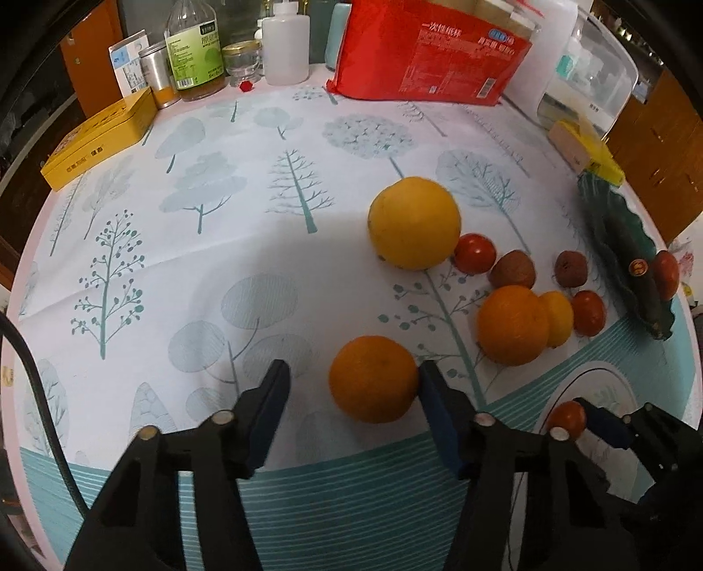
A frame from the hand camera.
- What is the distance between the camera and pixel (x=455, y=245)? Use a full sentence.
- The depth of pixel (x=455, y=245) is 14.3 cm.
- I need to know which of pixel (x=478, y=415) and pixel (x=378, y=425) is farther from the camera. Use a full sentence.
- Of pixel (x=478, y=415) and pixel (x=378, y=425), the one sitting further away is pixel (x=378, y=425).
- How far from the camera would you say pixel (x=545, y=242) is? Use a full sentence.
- Along the camera's viewing axis, pixel (x=545, y=242) is 19.2 cm out.
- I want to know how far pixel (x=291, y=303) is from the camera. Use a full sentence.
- Pixel (x=291, y=303) is at a depth of 14.8 cm.
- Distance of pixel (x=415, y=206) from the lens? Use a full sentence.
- From where the picture was taken, pixel (x=415, y=206) is about 12.7 cm away.
